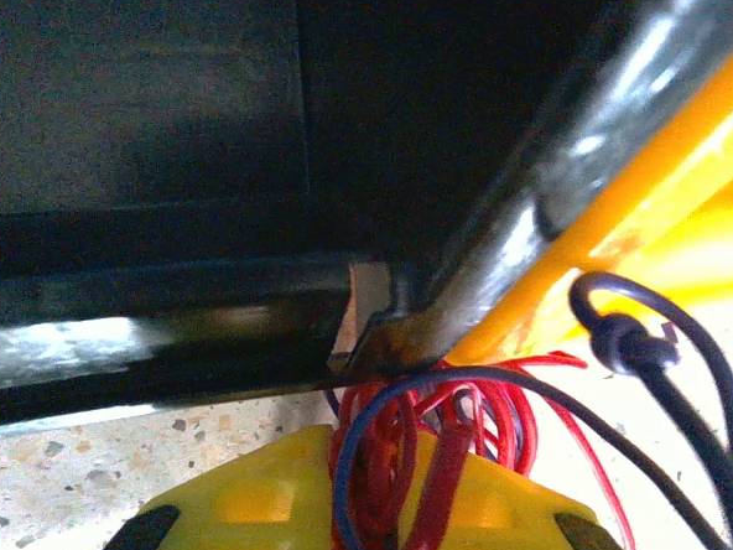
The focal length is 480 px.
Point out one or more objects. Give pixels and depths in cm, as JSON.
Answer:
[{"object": "black bin", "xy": [147, 108], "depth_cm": 8.1}]

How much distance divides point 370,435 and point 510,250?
0.147ft

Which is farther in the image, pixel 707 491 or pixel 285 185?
pixel 707 491

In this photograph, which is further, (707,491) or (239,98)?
(707,491)

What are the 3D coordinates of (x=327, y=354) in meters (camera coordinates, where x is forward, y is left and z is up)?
(0.063, 0.005, -0.010)

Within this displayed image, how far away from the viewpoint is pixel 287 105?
0.09 meters

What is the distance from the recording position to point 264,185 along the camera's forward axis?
0.291ft

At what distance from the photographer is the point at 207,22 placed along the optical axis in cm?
8.1

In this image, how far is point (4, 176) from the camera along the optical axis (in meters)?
0.08

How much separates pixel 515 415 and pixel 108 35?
0.347 ft

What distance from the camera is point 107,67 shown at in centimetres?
7.8

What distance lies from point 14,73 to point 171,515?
71 millimetres

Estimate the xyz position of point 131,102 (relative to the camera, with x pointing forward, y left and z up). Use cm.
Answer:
(8.0, 4.0, 2.9)

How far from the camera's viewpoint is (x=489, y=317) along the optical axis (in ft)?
0.20

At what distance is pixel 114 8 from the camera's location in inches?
3.01

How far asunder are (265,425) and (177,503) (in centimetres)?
3.3

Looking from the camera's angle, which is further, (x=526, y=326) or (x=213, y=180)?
(x=213, y=180)

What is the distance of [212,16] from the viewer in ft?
0.27
